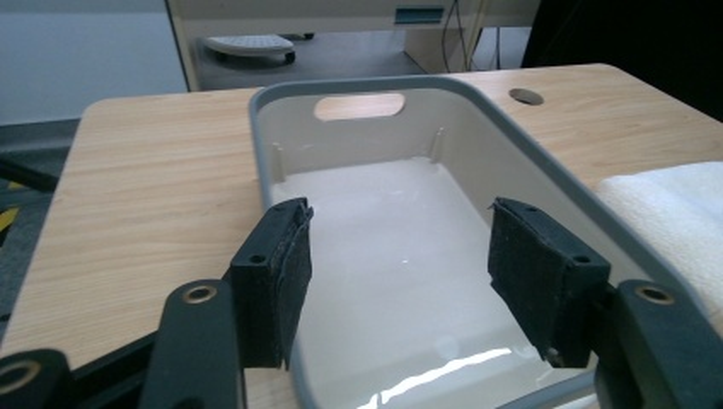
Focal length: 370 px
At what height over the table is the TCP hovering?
About 14.6 cm.
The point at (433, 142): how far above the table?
About 2.7 cm.
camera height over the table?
About 22.9 cm.
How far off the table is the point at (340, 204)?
About 0.0 cm.
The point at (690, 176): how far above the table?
About 5.1 cm.
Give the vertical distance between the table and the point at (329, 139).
About 3.6 cm.
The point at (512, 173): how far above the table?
About 6.0 cm.
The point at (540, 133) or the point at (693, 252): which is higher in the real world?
The point at (693, 252).
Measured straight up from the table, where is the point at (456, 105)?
About 6.9 cm.
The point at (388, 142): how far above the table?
About 2.7 cm.
